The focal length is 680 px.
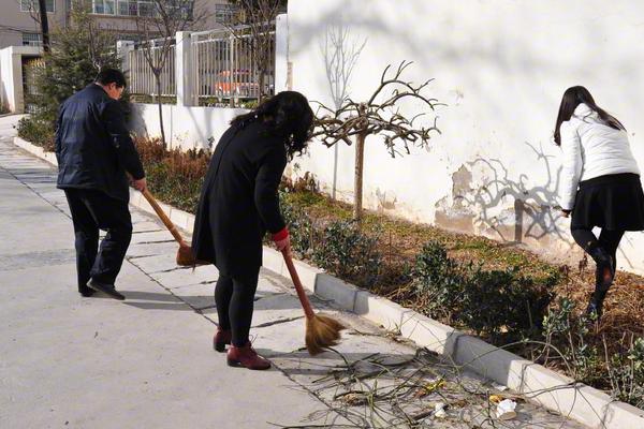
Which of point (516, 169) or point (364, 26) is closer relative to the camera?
point (516, 169)

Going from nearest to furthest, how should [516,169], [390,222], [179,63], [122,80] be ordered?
[122,80]
[516,169]
[390,222]
[179,63]

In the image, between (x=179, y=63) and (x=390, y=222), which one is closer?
(x=390, y=222)

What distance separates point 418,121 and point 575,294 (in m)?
3.04

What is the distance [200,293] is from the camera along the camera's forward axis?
5688 millimetres

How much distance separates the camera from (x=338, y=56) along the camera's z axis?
8.80m

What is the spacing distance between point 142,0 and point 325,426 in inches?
1246

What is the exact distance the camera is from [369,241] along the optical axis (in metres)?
5.71

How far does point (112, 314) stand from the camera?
510 cm

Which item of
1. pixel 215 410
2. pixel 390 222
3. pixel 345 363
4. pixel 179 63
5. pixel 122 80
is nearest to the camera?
pixel 215 410

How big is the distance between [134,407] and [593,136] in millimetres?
3330

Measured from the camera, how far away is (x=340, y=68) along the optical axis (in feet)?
28.9

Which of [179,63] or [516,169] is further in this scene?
[179,63]

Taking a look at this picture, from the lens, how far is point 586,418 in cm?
349

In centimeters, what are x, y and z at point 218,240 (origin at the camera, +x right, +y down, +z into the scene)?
(-61, 16, 402)

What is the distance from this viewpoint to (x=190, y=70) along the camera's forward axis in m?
13.0

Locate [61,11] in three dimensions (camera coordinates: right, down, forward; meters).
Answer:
(-18.39, -14.37, 47.97)

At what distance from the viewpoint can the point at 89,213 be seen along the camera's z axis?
5.49 meters

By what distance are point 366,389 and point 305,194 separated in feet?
18.4

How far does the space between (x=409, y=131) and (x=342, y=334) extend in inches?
110

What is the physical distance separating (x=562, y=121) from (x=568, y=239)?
5.99ft

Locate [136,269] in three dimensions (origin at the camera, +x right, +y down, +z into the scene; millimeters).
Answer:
(-1738, 519, 6371)

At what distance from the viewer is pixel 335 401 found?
3746mm
